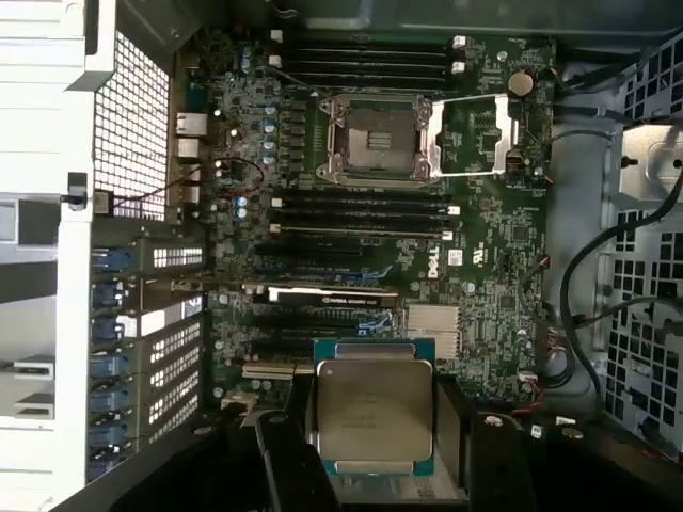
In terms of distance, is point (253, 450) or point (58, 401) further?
point (58, 401)

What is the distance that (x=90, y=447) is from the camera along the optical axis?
222 mm

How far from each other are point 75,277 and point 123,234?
0.056 meters

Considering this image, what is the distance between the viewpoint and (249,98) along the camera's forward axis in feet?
1.163

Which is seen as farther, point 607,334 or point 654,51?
point 607,334

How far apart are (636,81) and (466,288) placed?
219 millimetres

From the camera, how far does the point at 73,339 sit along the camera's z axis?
0.212 metres

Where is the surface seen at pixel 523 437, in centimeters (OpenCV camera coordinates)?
(4.8, 4.7, 11.1)

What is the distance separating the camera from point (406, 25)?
34.0cm

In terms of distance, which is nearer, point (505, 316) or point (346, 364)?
point (346, 364)

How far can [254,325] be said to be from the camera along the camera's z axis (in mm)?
361

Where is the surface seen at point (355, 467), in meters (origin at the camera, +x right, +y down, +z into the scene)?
(0.005, 0.078, 0.158)

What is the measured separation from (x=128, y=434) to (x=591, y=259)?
382 millimetres

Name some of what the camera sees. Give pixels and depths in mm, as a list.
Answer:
- finned silver heatsink (433, 329): 351 mm
- cpu (374, 415): 156 mm

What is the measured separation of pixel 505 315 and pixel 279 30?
0.299m

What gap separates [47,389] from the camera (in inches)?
15.10

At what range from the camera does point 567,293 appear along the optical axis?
14.18 inches

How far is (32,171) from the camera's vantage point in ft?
1.267
